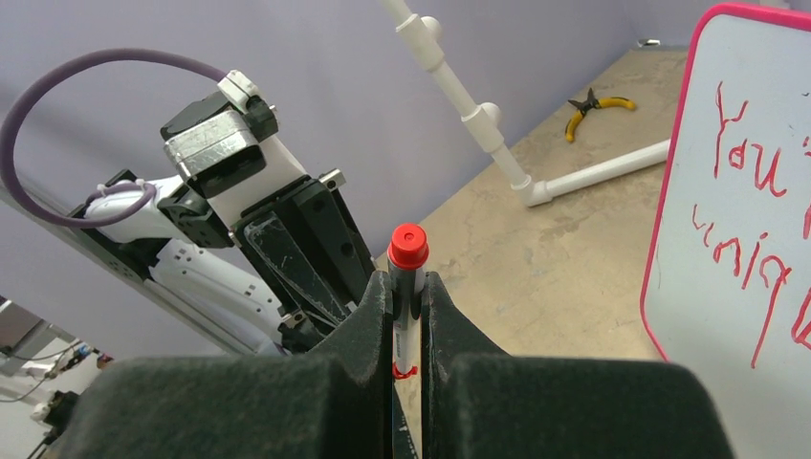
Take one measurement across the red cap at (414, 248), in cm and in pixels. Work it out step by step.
Physical size ~ 1.1 cm
Edge pixels: (391, 240), (428, 253)
Size in the image = sqrt((428 - 391)**2 + (253 - 240)**2) = 39 px
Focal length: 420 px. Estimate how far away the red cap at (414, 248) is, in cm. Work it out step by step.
Depth = focal length * physical size / size in the image = 420 * 1.1 / 39 = 11.8 cm
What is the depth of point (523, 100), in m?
0.830
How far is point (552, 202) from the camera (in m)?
0.640
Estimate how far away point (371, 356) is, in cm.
8.0
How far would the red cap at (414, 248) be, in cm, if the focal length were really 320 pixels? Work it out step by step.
Depth = focal length * physical size / size in the image = 320 * 1.1 / 39 = 9.0 cm
